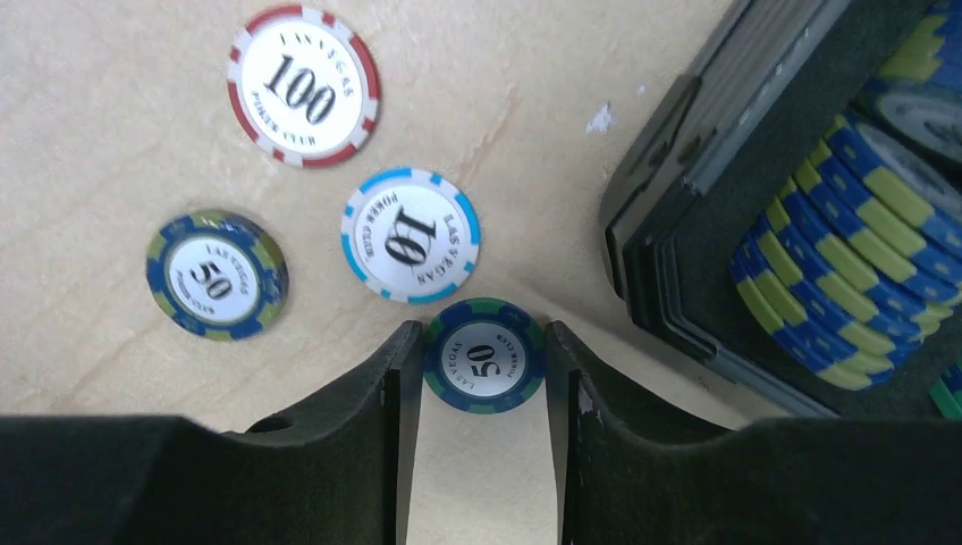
* **the red-rimmed chip_width:** 4 cm
* **the red-rimmed chip depth:** 13 cm
